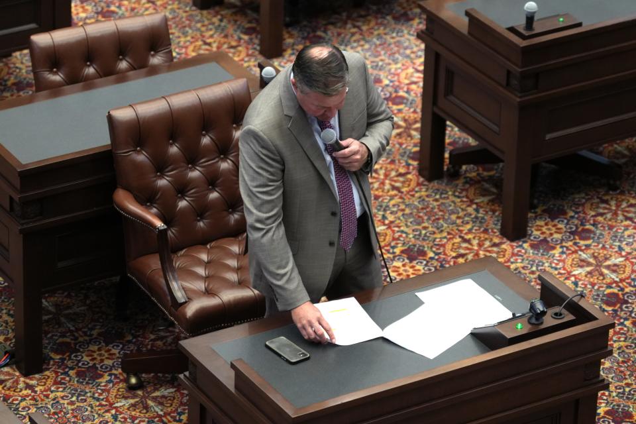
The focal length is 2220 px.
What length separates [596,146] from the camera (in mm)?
12287

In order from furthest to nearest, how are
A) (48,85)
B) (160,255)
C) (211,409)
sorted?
(48,85) → (160,255) → (211,409)

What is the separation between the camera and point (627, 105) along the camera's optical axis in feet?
38.7

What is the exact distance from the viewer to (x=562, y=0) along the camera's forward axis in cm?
1194

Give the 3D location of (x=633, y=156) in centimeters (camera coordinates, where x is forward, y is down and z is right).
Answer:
(1321, -33, 188)

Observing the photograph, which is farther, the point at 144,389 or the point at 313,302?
the point at 144,389

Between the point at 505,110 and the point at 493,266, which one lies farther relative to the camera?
the point at 505,110

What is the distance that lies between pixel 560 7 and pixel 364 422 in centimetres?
531

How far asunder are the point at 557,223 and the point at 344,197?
4371mm

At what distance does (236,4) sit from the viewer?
54.9 feet

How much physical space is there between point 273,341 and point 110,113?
2.36m

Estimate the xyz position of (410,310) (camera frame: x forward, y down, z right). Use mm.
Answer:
(7834, 348, 327)

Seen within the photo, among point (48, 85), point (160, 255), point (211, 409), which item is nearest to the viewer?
point (211, 409)

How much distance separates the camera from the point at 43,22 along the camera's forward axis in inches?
520

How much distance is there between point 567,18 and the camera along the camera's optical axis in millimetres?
11080

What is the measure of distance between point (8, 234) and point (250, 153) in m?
2.53

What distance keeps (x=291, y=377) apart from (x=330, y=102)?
0.89 meters

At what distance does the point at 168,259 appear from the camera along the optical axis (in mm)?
9338

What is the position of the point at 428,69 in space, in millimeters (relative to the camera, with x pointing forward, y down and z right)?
(12249, -789, 614)

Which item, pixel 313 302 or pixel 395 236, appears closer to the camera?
pixel 313 302

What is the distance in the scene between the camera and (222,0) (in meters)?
16.8

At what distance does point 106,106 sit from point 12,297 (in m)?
1.15

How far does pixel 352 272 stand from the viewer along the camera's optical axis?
27.5ft
